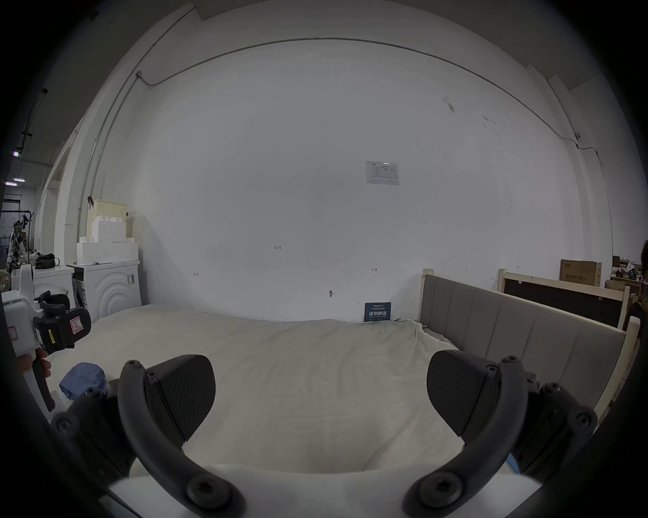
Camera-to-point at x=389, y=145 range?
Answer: 113.5 centimetres
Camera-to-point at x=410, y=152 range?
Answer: 113.5 centimetres
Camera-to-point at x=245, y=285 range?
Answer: 119.1 centimetres
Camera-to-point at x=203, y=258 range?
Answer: 119.2 centimetres
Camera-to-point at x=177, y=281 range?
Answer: 120.4 centimetres
